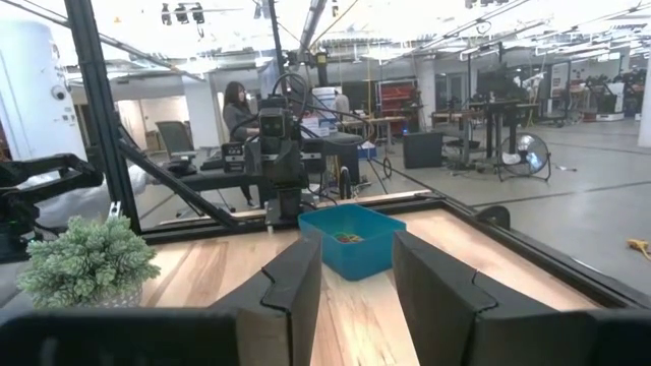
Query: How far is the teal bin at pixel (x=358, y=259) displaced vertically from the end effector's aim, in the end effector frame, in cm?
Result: 23.2 down
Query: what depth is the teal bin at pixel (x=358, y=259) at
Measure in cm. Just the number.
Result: 51.1
